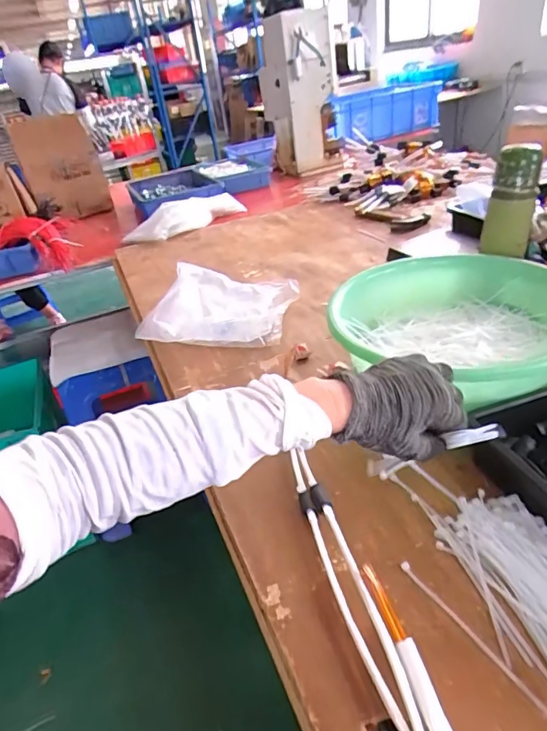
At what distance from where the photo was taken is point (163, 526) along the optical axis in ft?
4.43

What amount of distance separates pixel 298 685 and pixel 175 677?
92.6cm

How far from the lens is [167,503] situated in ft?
1.15

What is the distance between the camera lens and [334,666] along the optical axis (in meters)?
0.36

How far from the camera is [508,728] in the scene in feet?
1.05

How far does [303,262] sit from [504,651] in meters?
0.87

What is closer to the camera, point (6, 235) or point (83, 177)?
point (6, 235)

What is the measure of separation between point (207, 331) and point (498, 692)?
60.7 centimetres

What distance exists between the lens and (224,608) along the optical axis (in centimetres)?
120.1

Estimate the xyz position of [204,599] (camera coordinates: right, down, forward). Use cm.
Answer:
(-18.4, 62.5, 122.7)

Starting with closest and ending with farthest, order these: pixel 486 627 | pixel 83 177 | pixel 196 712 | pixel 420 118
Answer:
pixel 486 627, pixel 196 712, pixel 83 177, pixel 420 118

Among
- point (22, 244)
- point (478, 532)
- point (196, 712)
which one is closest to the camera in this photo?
point (478, 532)

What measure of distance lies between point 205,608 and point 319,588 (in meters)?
0.93

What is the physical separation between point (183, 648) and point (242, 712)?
0.21m

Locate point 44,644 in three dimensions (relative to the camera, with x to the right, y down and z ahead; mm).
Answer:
(-560, 680, 1109)

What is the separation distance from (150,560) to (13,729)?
0.46 metres

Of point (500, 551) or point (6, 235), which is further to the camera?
point (6, 235)

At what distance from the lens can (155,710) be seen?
102.8cm

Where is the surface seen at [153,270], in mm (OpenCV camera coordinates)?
(-302, -239, 1177)

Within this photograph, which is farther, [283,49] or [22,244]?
[283,49]

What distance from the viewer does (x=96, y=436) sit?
0.32 metres

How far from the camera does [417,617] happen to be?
394 millimetres

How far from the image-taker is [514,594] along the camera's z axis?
15.27 inches
